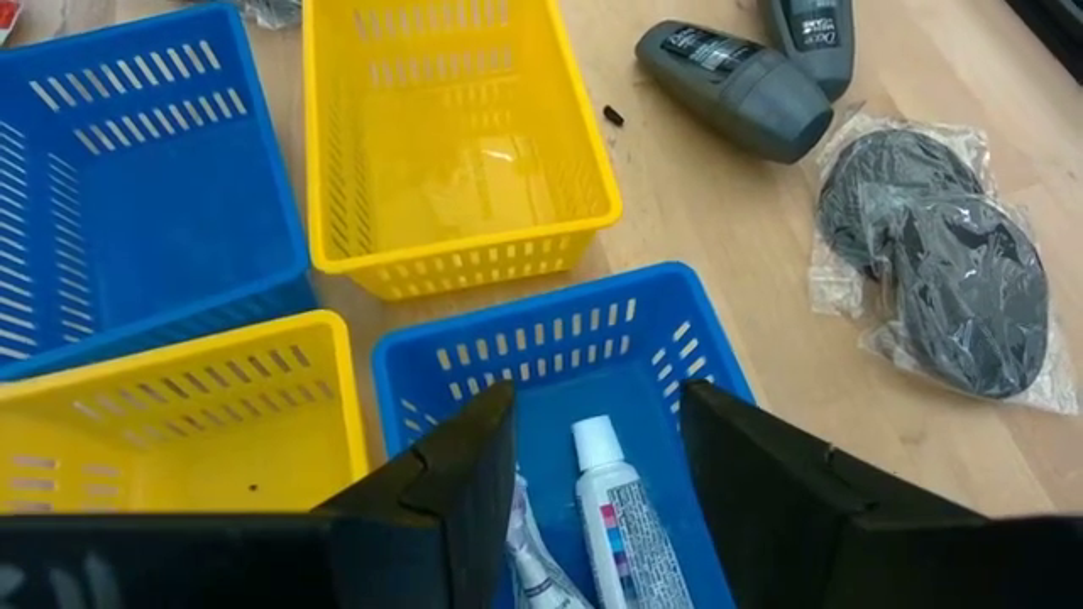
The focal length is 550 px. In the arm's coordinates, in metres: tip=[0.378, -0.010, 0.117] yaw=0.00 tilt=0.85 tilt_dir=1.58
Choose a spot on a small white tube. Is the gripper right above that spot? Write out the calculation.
Small white tube: at (535, 569)
Going straight down, the gripper lands at: (578, 490)
Offset right in the picture ~ -0.015 m
Offset up in the picture ~ -0.025 m
Picture right, in the arm's axes = (cos(yaw), sin(yaw)) = (cos(0.00), sin(0.00)) = (1.000, 0.000)
Picture up, in the arm's axes = (-sin(yaw), cos(yaw)) = (0.000, 1.000)
Move = offset right * picture right + offset up * picture up = -0.015 * (1.000, 0.000) + (-0.025) * (0.000, 1.000) = (-0.015, -0.025) m
New position = tip + move = (0.378, -0.010) + (-0.015, -0.025) = (0.363, -0.035) m
Length of the move = sqrt((-0.015)**2 + (-0.025)**2) = 0.029 m
Lined up (within 0.02 m)? 0.029 >= 0.02, so no
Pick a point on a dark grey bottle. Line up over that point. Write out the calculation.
Dark grey bottle: at (731, 78)
Going straight down, the gripper lands at: (578, 490)
Offset right in the picture ~ 0.075 m
Offset up in the picture ~ 0.184 m
Picture right, in the arm's axes = (cos(yaw), sin(yaw)) = (cos(0.00), sin(0.00)) = (1.000, 0.000)
Picture up, in the arm's axes = (-sin(yaw), cos(yaw)) = (0.000, 1.000)
Move = offset right * picture right + offset up * picture up = 0.075 * (1.000, 0.000) + 0.184 * (0.000, 1.000) = (0.075, 0.184) m
New position = tip + move = (0.378, -0.010) + (0.075, 0.184) = (0.453, 0.174) m
Length of the move = sqrt(0.075**2 + 0.184**2) = 0.199 m
Lined up before moving (within 0.02 m)? 0.199 >= 0.02, so no
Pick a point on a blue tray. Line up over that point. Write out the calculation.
Blue tray: at (156, 252)
Going straight down, the gripper lands at: (578, 490)
Offset right in the picture ~ -0.194 m
Offset up in the picture ~ 0.107 m
Picture right, in the arm's axes = (cos(yaw), sin(yaw)) = (cos(0.00), sin(0.00)) = (1.000, 0.000)
Picture up, in the arm's axes = (-sin(yaw), cos(yaw)) = (0.000, 1.000)
Move = offset right * picture right + offset up * picture up = -0.194 * (1.000, 0.000) + 0.107 * (0.000, 1.000) = (-0.194, 0.107) m
New position = tip + move = (0.378, -0.010) + (-0.194, 0.107) = (0.184, 0.097) m
Length of the move = sqrt((-0.194)**2 + 0.107**2) = 0.222 m
Lined up before moving (within 0.02 m)? 0.222 >= 0.02, so no
